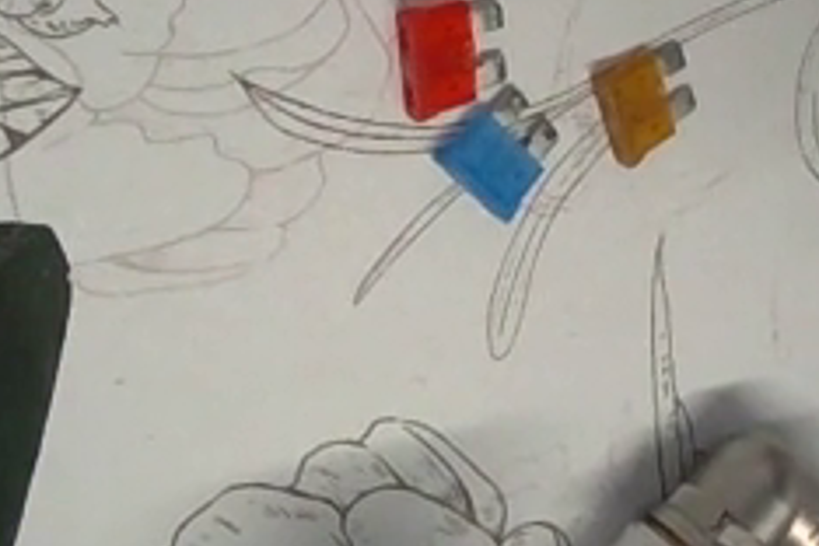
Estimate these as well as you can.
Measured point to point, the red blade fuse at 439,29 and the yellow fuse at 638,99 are 1.7 inches apart.
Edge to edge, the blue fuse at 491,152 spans 0.7 inches.
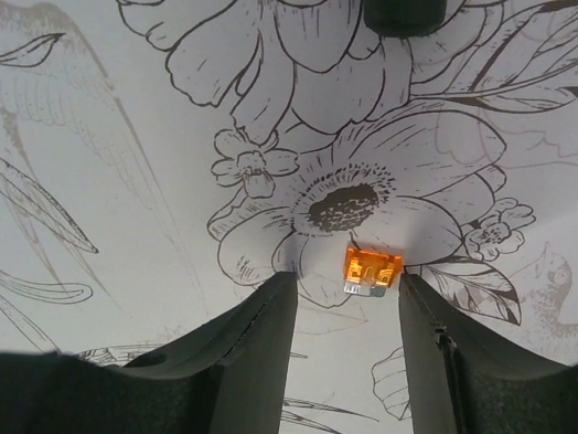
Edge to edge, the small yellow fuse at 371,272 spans 0.7 inches.
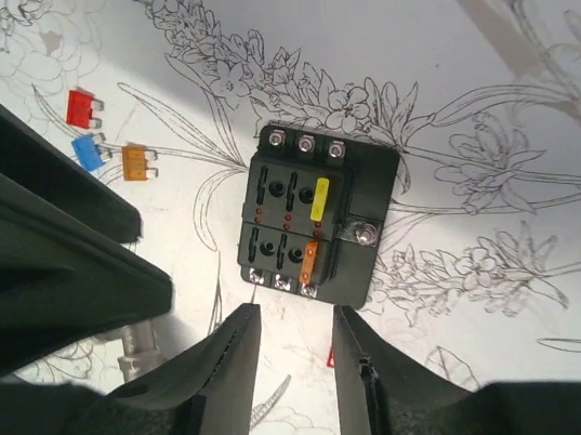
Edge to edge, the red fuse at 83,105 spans 0.7 inches.
